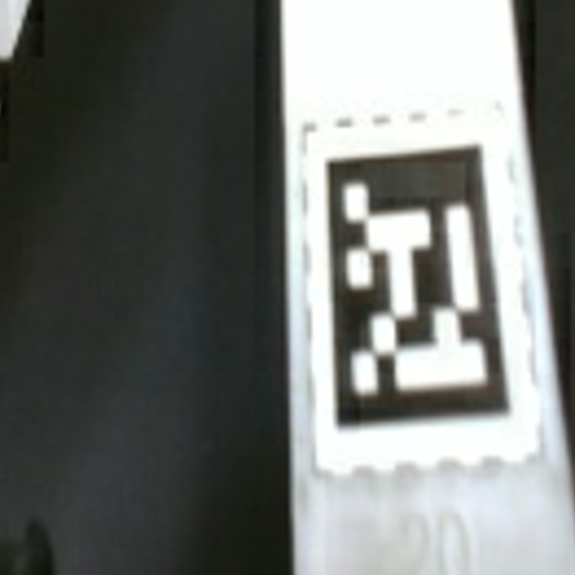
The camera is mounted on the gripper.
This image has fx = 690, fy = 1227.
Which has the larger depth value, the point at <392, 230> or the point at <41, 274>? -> The point at <41, 274>
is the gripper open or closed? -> i can't tell from this photo, since there's no clear view of both gripper fingers.
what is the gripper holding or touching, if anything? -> i can't see it clearly holding or touching anything in this view.
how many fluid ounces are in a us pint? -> there are 16 us fluid ounces in a us pint.
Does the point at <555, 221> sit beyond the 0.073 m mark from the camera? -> Yes
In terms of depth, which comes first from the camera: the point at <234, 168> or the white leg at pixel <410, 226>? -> The white leg at pixel <410, 226>
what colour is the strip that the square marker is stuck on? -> it's white, looking a bit grey towards the bottom.
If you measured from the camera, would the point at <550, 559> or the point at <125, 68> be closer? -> The point at <550, 559>
